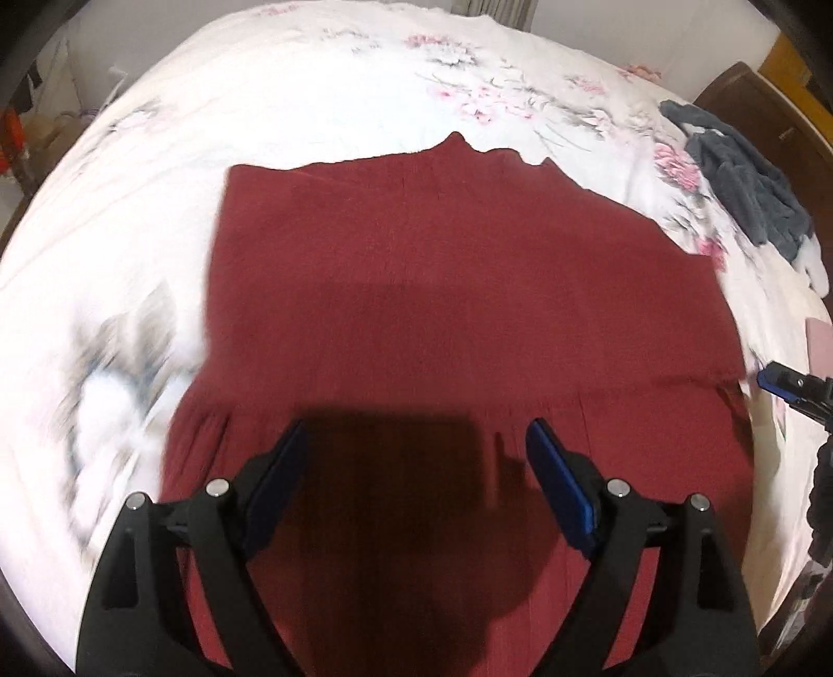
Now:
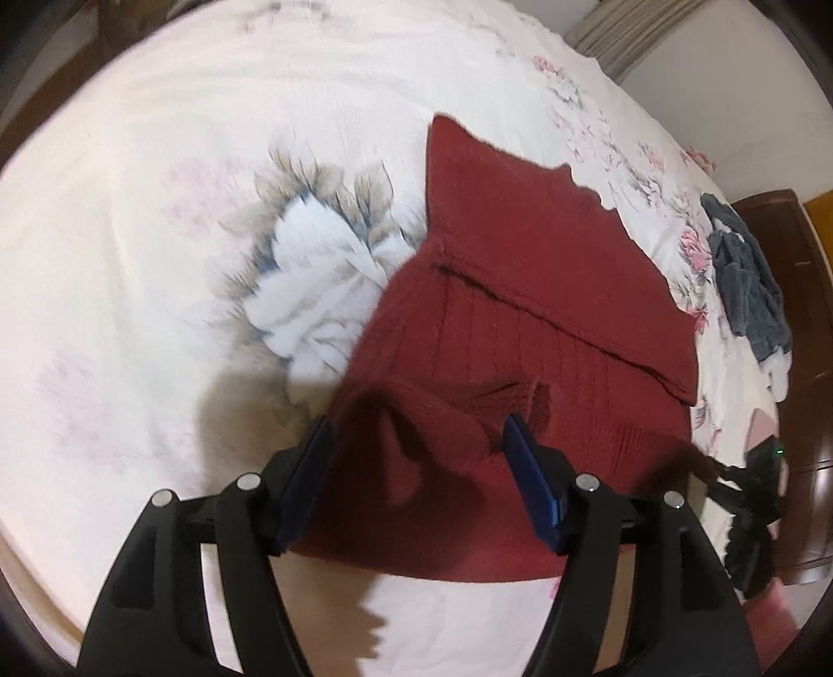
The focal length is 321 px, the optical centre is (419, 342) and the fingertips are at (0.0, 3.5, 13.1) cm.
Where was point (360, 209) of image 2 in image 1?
[138, 362]
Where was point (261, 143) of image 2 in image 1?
[65, 325]
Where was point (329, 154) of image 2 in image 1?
[115, 301]
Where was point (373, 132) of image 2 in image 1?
[163, 240]
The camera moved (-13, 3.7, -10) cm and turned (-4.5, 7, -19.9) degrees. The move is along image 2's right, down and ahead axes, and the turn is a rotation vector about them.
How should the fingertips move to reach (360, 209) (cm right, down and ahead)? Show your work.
Same point in image 1: (138, 362)
Lens distortion: too large to triangulate
Depth ~ 21.3 cm
Right of the camera ~ -4.2 cm
Down from the camera ~ -9.5 cm
Offset = (right, down, depth) - fingertips = (-4.2, -9.5, 21.3) - (0.0, 3.5, 13.1) = (-4.2, -13.0, 8.2) cm
Is that point where the fingertips would close? no
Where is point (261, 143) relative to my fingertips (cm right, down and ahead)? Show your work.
Same point in image 1: (65, 325)
Lens distortion: too large to triangulate
Depth ~ 18.6 cm
Right of the camera ~ -11.9 cm
Down from the camera ~ -15.1 cm
Offset = (right, down, depth) - fingertips = (-11.9, -15.1, 18.6) - (0.0, 3.5, 13.1) = (-11.9, -18.6, 5.5) cm
Is that point where the fingertips would close? no
